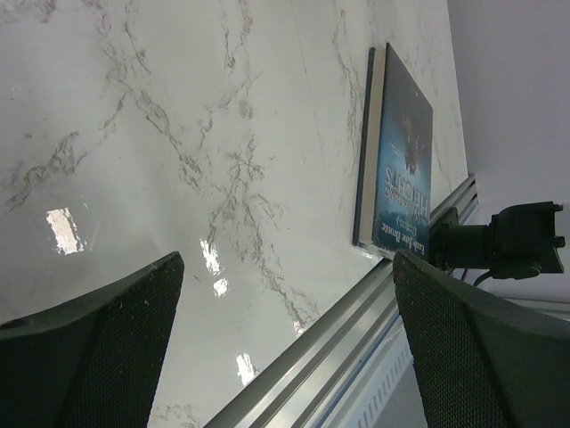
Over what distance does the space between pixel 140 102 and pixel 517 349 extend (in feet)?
0.586

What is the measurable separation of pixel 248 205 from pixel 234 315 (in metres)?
0.069

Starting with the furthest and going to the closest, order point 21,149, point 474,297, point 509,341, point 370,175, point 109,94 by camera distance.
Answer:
1. point 370,175
2. point 109,94
3. point 21,149
4. point 474,297
5. point 509,341

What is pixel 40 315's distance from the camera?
85 millimetres

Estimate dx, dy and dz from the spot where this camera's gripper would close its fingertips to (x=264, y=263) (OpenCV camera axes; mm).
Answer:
(-15, 14, 87)

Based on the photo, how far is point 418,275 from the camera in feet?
0.394

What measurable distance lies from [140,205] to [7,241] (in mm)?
54

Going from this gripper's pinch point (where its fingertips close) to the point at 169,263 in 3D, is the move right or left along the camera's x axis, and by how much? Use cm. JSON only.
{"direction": "left", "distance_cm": 4.5}

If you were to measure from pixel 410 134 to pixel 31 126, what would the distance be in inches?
14.08

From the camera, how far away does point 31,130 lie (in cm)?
13.7

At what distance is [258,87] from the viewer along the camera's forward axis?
0.783 ft

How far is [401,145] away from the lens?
1.225 feet

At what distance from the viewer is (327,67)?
1.012 ft

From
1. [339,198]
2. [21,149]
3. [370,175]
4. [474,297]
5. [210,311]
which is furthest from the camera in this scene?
[370,175]

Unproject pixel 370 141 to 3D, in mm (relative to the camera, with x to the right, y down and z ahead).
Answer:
(81, -74, 347)

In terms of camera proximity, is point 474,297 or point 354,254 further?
point 354,254

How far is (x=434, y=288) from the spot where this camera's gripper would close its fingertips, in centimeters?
6.3

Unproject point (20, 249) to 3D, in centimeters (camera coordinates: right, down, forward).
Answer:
(-10.3, 1.3, 13.2)

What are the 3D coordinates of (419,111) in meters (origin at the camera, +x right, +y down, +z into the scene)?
(0.161, -0.129, 0.428)

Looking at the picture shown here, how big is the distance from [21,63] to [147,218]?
7.9 centimetres

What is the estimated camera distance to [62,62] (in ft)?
0.479

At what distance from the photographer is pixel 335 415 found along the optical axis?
287mm

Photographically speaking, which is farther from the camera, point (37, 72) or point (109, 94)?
point (109, 94)

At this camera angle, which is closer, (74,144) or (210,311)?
(74,144)

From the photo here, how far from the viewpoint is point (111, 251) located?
15.8 centimetres

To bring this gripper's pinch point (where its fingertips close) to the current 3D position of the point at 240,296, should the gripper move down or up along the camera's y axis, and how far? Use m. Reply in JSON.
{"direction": "down", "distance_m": 0.032}

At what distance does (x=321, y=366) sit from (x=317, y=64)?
251 millimetres
